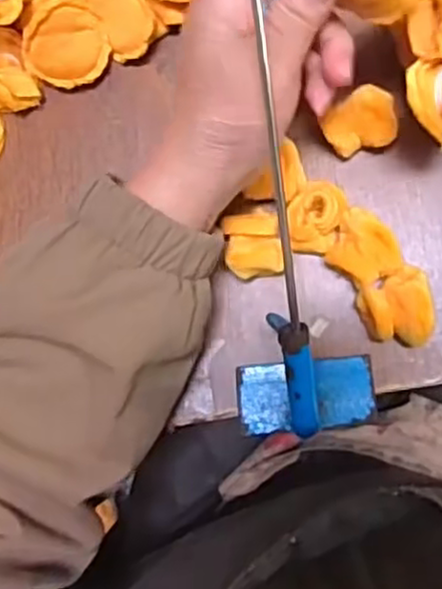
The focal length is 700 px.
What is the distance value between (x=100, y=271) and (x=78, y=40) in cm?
15.1

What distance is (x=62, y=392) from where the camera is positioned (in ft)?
1.045

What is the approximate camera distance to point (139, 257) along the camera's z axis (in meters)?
0.304

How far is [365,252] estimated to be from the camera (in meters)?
0.346

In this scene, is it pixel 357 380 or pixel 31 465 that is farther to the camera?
pixel 357 380

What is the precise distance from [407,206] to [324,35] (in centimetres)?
11.4

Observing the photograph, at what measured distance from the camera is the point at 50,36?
37.0 cm

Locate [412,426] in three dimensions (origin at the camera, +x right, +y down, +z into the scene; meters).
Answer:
(0.125, 0.082, 0.471)

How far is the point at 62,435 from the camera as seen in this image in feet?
1.049

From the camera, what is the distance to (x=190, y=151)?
29.3 cm

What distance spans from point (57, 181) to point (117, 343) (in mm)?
134

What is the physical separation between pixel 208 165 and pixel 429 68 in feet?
0.368

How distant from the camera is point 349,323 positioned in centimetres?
36.9

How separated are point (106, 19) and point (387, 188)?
18.4cm

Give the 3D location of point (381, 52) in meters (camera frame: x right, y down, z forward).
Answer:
(0.088, -0.132, 0.361)

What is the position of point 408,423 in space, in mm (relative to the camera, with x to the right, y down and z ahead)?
(122, 80, 472)

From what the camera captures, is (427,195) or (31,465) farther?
(427,195)

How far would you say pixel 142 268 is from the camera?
11.98 inches

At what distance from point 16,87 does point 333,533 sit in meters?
0.278

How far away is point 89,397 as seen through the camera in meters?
0.319
